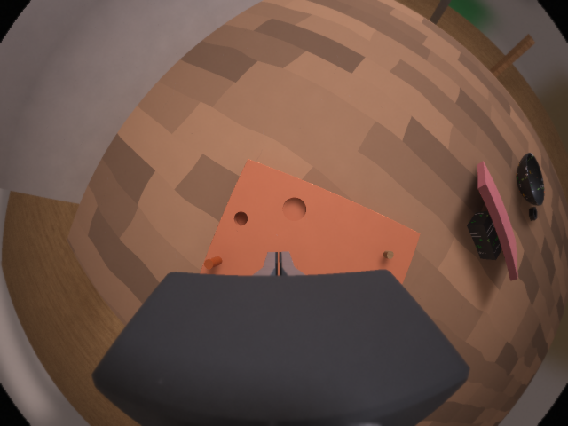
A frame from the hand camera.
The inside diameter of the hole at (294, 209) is 2.3 cm.
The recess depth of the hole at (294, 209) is 0.5 cm.
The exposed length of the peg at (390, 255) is 0.9 cm.
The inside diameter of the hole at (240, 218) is 1.4 cm.
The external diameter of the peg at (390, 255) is 0.8 cm.
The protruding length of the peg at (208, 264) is 2.5 cm.
